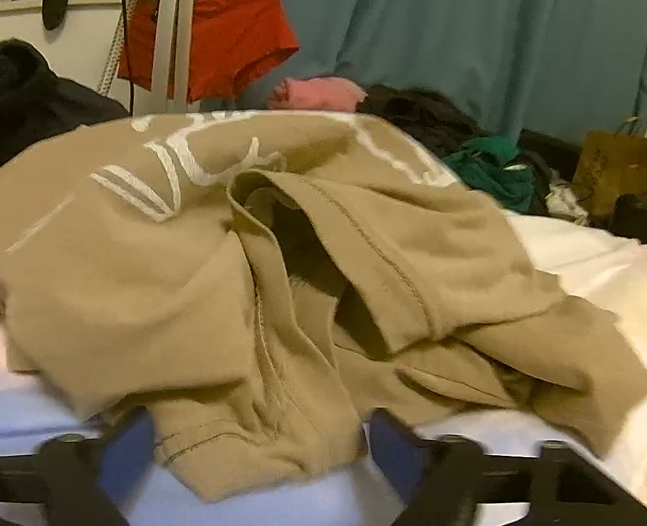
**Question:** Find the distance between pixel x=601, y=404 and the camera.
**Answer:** 17.8 centimetres

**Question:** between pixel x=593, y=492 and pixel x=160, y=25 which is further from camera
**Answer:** Pixel x=160, y=25

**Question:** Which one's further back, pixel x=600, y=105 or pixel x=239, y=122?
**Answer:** Pixel x=600, y=105

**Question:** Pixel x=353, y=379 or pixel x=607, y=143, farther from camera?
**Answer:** Pixel x=607, y=143

